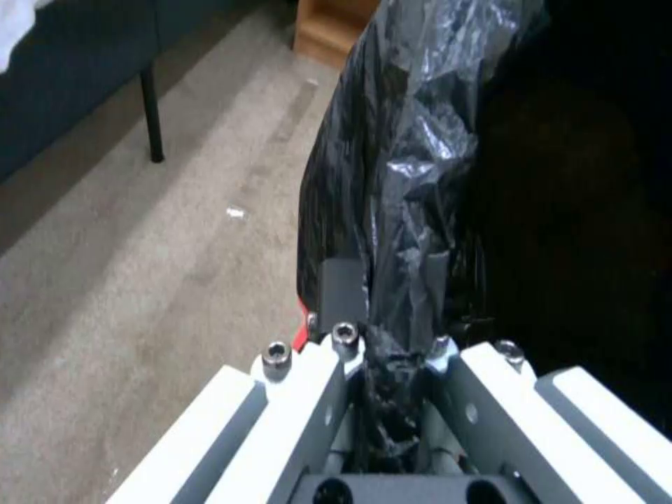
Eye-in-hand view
### distance camera the surface at <143, 230>
0.634 meters.

### Could you tell me how far apart the surface at <241, 22> and the surface at <143, 230> really are?
0.788 meters.

### What's the depth of the surface at <241, 22> in this frame?
1.181 meters.

### The surface at <47, 376> is it farther from camera than the surface at <198, 282>? Yes or no?
No.

### quick q: the surface at <306, 106> farther from cam than the surface at <152, 52>? Yes or no?
Yes.

### At what distance from the camera does the surface at <133, 430> appear?
0.465 meters.

### I'd like to know the distance between the surface at <198, 282> and the surface at <152, 52>.
0.312 meters.

